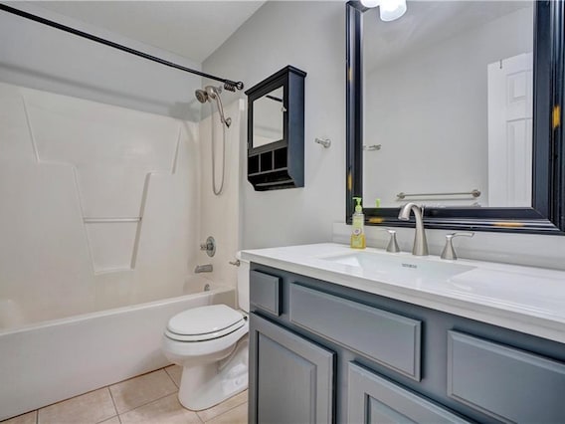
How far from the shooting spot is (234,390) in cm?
164

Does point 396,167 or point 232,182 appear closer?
point 396,167

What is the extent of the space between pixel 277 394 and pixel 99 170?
211 centimetres

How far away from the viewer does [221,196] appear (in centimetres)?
240

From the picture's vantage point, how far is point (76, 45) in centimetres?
221

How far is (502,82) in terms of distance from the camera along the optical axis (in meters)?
0.98

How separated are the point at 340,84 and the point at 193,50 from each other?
1.75m

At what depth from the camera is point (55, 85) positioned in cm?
213

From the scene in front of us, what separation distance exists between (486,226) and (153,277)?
2.36 meters

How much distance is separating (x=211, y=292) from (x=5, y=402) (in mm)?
1142

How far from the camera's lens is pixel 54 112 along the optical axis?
2056 mm

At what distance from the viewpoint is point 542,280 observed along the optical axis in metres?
0.72

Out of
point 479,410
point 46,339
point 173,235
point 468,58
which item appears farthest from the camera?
point 173,235

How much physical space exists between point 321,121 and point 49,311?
2.22 metres

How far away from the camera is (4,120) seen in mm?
1864

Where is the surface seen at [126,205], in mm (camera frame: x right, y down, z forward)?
(-1289, -53, 2357)

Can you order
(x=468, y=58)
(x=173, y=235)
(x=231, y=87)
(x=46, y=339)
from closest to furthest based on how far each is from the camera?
(x=468, y=58) < (x=46, y=339) < (x=231, y=87) < (x=173, y=235)

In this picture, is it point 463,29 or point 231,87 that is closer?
point 463,29

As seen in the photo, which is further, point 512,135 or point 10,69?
point 10,69

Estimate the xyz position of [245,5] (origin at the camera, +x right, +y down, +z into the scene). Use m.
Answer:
(-0.26, -1.44, 2.00)

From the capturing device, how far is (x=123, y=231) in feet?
7.69

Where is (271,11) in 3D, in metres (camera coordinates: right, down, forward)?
(-0.08, -1.35, 1.93)

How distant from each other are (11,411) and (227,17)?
2.71 meters
